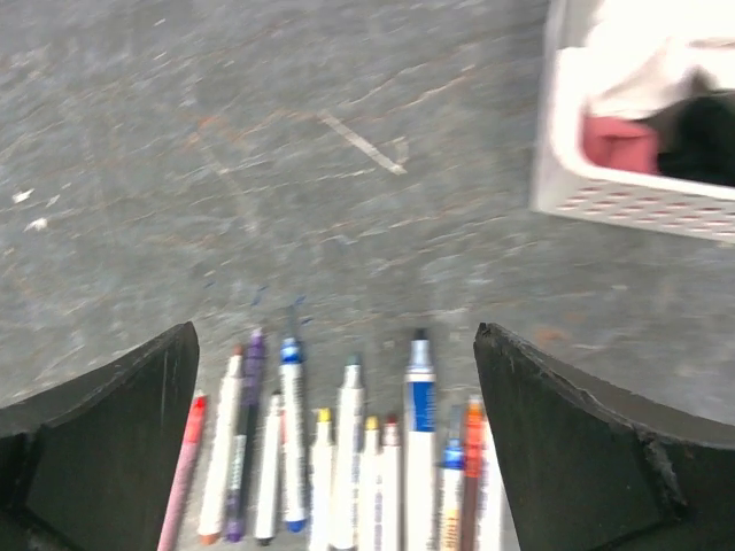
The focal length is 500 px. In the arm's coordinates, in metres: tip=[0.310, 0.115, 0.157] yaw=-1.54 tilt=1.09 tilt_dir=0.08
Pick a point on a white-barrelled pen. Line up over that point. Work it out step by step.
White-barrelled pen: at (227, 406)
Going straight down, the gripper lands at: (361, 355)
Offset right in the image ≈ -0.080 m
Offset up in the image ≈ -0.031 m
Image right, in the arm's axes = (cos(yaw), sin(yaw)) = (cos(-1.54), sin(-1.54)) = (0.031, -1.000)
Image up, in the arm's axes = (-sin(yaw), cos(yaw)) = (1.000, 0.031)
Move = offset right × image right + offset up × image up = -0.080 × (0.031, -1.000) + (-0.031) × (1.000, 0.031) = (-0.033, 0.079) m
New position = tip + move = (0.310, 0.115) + (-0.033, 0.079) = (0.277, 0.194) m
Length of the move = √((-0.033)² + 0.079²) = 0.086 m
Lined up already (within 0.02 m)? 0.086 ≥ 0.02, so no
